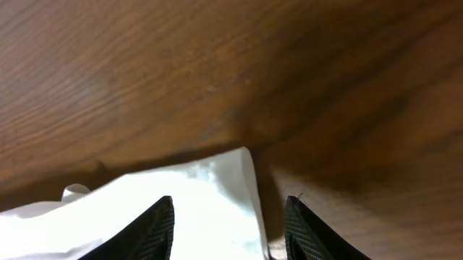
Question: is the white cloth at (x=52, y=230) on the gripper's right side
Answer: no

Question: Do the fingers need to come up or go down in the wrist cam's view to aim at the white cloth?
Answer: down

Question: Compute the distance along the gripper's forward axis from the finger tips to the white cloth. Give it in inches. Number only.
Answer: 2.5

